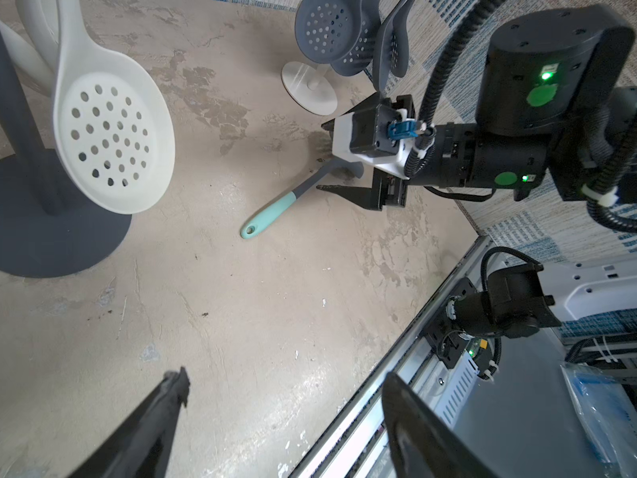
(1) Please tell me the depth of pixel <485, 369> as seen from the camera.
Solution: 51.6 centimetres, roughly.
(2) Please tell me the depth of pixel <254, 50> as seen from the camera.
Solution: Maybe 51.0 centimetres.
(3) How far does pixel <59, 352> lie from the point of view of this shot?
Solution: The camera is 20.9 centimetres from pixel <59, 352>.
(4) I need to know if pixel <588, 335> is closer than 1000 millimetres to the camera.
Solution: Yes
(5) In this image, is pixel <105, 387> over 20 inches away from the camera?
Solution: No
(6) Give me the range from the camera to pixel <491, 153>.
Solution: Depth: 26.1 centimetres.
